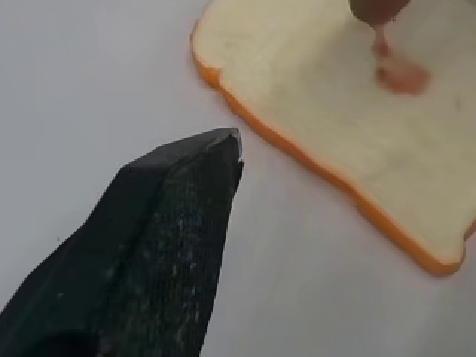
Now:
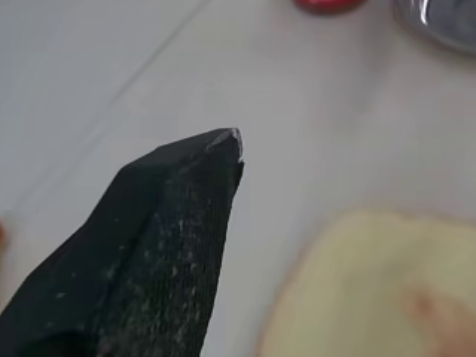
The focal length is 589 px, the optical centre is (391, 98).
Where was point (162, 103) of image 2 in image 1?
out of view
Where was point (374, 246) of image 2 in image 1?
out of view
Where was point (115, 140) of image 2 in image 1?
out of view
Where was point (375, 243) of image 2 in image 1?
out of view
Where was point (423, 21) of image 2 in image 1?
out of view
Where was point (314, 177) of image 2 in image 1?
out of view
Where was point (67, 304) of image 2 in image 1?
on the gripper
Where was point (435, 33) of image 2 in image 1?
out of view
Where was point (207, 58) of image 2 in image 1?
out of view
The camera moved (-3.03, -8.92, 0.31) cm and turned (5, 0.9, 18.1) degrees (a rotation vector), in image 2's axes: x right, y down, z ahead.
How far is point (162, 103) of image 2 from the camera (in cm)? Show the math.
In image 1: out of view, so can't triangulate
Depth ≈ 35.1 cm
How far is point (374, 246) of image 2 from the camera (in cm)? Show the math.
In image 1: out of view, so can't triangulate
Depth ≈ 26.2 cm
